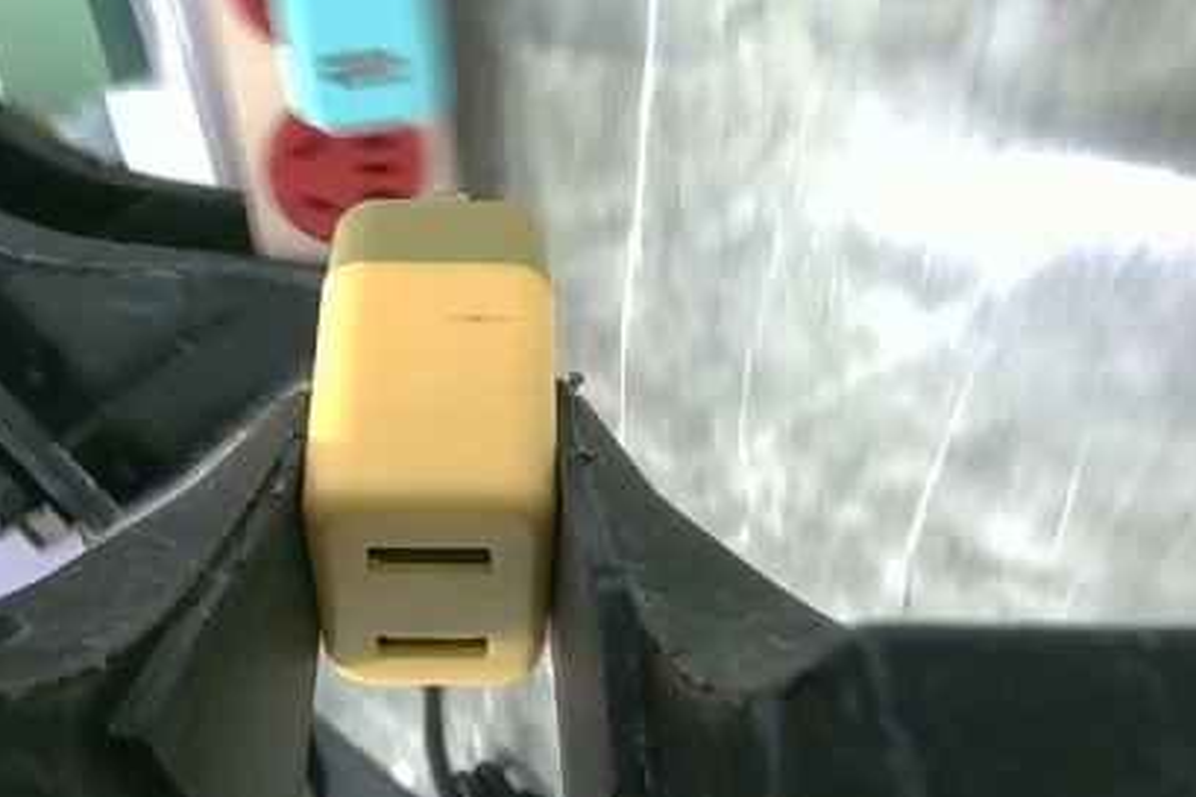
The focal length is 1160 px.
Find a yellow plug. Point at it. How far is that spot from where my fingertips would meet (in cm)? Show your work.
Where the fingertips would meet: pixel (439, 416), depth: about 14.9 cm
Yellow plug: pixel (429, 490), depth: about 11.2 cm
Forward = object depth - fingertip depth = 11.2 - 14.9 = -3.7 cm
Right of the fingertips: about 0.0 cm
Down from the fingertips: about 0.3 cm
Straight-line distance = sqrt(forward^2 + right^2 + down^2) = sqrt((-3.7)^2 + 0.0^2 + 0.3^2) = 3.7 cm
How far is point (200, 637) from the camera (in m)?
0.07
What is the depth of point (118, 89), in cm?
34.0
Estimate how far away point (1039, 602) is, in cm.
19.2
